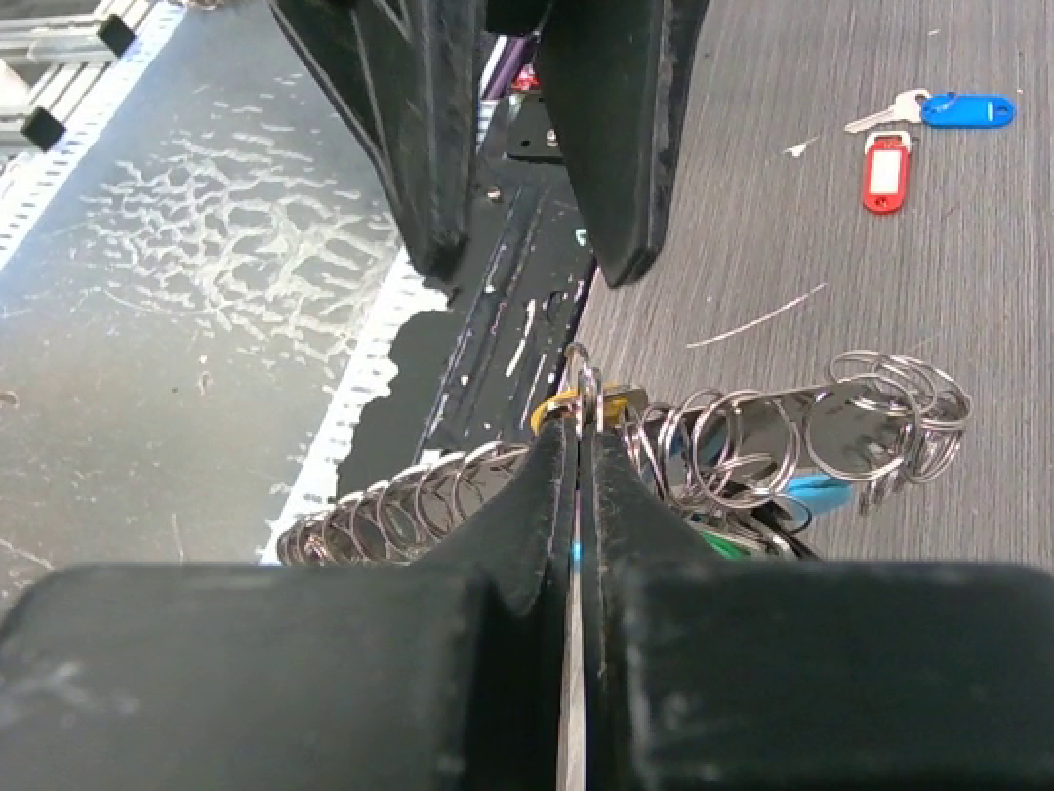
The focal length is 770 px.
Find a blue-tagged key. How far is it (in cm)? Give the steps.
Location: (955, 110)
Edge pixels: (922, 110), (1015, 110)
Size in the image = 1015 - 922 = 93 px
Real size ≈ 5.0 cm
Depth = focal length · real size / size in the image = 770 · 5.0 / 93 = 41.4 cm
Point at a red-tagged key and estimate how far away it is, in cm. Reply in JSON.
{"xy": [885, 182], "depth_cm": 41.9}
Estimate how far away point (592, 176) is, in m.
0.150
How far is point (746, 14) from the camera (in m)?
0.519
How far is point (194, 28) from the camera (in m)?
0.679
